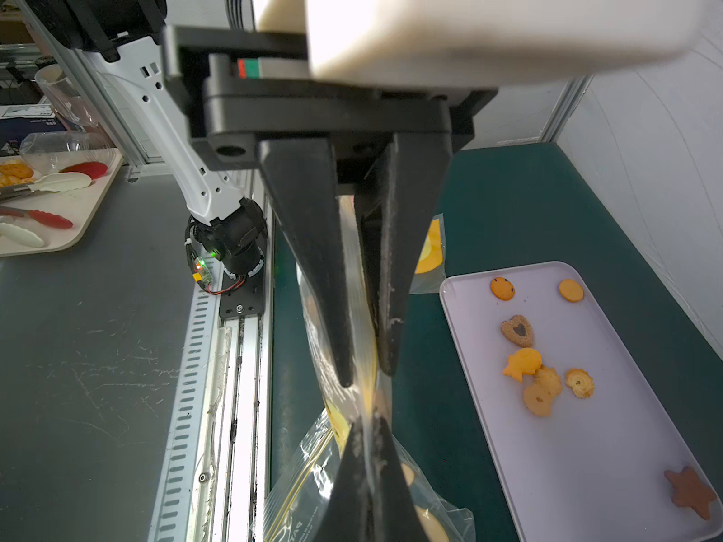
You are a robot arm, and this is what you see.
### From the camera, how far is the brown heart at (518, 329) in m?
0.514

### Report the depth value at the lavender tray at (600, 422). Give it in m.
0.444

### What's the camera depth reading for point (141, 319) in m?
0.506

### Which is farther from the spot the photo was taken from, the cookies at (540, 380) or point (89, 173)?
point (89, 173)

